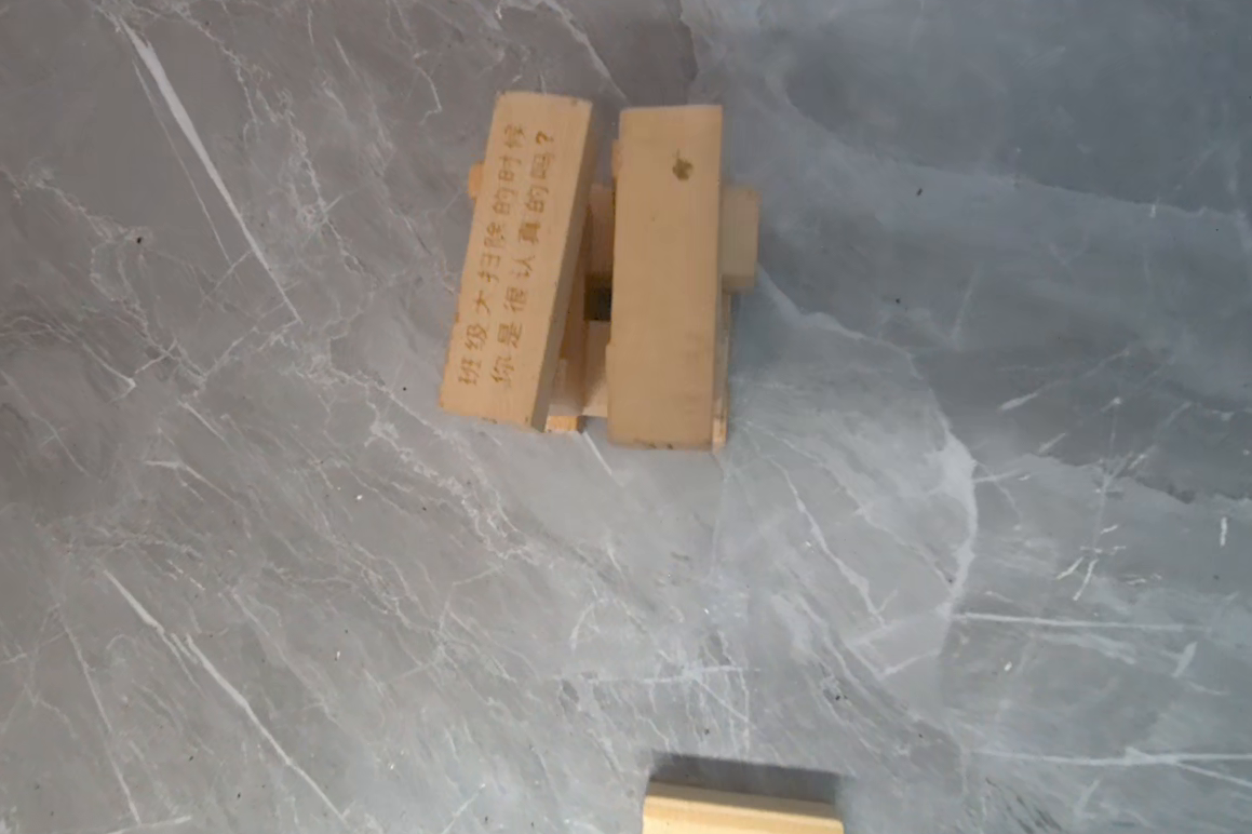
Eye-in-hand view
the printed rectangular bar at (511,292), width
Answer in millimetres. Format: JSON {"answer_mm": 27}
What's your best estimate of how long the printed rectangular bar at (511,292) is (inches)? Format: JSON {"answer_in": 3}
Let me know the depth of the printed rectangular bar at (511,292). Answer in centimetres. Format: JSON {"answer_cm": 18}
